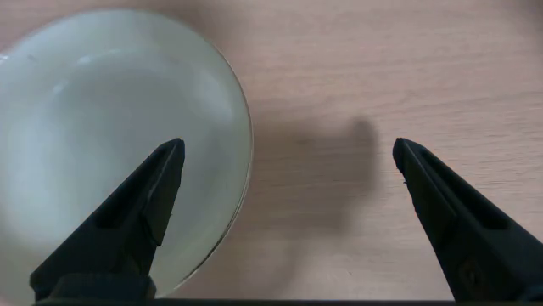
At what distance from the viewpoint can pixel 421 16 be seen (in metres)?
0.156

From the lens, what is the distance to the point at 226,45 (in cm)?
16.3

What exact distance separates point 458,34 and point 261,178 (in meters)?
0.132

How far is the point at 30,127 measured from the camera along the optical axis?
6.13 inches

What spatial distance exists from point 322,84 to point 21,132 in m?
0.167

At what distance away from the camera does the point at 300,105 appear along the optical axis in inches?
5.80

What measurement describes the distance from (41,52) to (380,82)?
181 millimetres

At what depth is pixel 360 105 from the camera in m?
0.145

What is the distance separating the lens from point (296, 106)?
147 mm

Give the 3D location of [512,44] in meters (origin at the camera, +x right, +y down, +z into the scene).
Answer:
(0.129, -0.057, 0.148)

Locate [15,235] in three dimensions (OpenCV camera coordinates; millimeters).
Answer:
(-128, 42, 141)

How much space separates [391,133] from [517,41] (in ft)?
0.284

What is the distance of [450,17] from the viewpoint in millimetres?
154

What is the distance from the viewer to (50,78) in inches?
6.18
